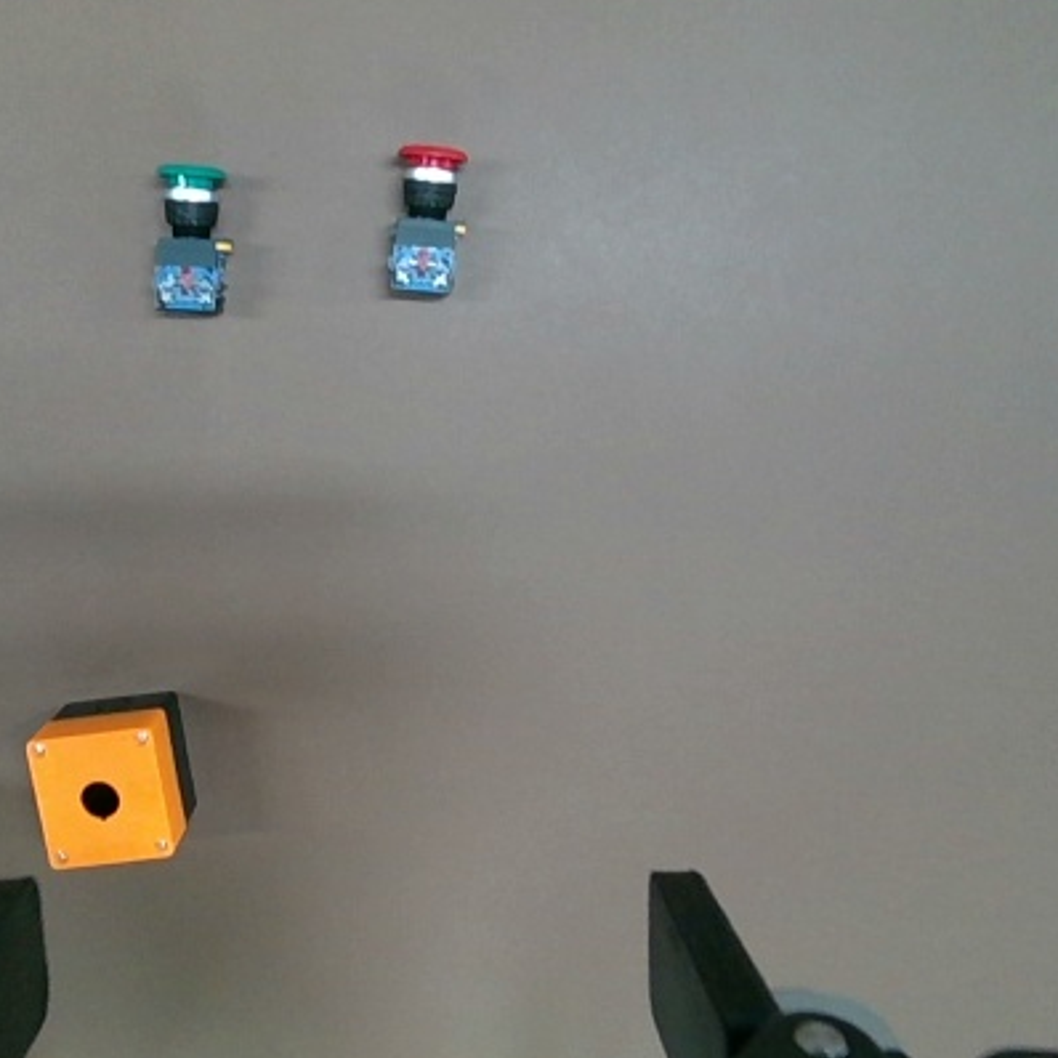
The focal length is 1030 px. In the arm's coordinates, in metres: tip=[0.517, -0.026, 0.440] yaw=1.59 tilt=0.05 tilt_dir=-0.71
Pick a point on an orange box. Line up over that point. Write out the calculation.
Orange box: at (110, 766)
Going straight down, the gripper lands at: (418, 499)
Error right in the picture ≈ -0.172 m
Error up in the picture ≈ -0.142 m
Picture right, in the arm's axes = (cos(yaw), sin(yaw)) = (cos(1.59), sin(1.59)) = (-0.019, 1.000)
Picture up, in the arm's axes = (-sin(yaw), cos(yaw)) = (-1.000, -0.019)
Move = error right × picture right + error up × picture up = -0.172 × (-0.019, 1.000) + (-0.142) × (-1.000, -0.019) = (0.145, -0.169) m
Target = tip + move = (0.517, -0.026) + (0.145, -0.169) = (0.662, -0.195) m
Length of the move = √(0.145² + (-0.169)²) = 0.223 m
Lined up to begin with (within 0.02 m)? 0.223 ≥ 0.02, so no
